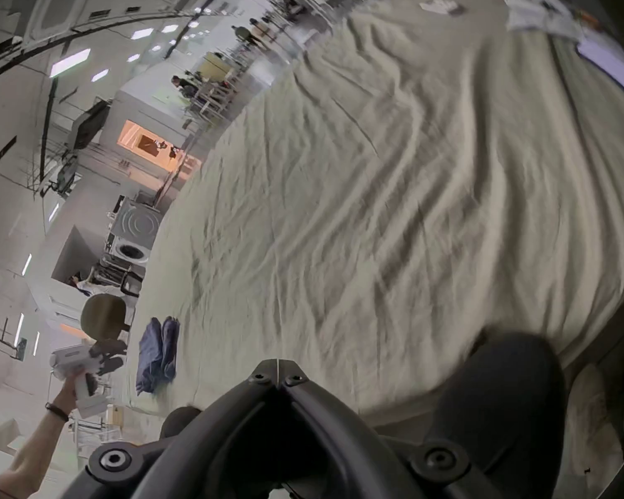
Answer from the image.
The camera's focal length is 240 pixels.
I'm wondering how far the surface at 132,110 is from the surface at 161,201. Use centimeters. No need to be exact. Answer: Best guess: 315 cm.
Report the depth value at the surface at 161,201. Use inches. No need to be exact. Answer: Roughly 225 in from the viewpoint.
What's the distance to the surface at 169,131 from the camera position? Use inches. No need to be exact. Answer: 224 in or so.
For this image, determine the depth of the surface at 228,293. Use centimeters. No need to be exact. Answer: Its depth is about 40 cm.
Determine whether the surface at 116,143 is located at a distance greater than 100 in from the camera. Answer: yep
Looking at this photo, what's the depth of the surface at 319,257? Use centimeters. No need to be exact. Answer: Its depth is about 29 cm.
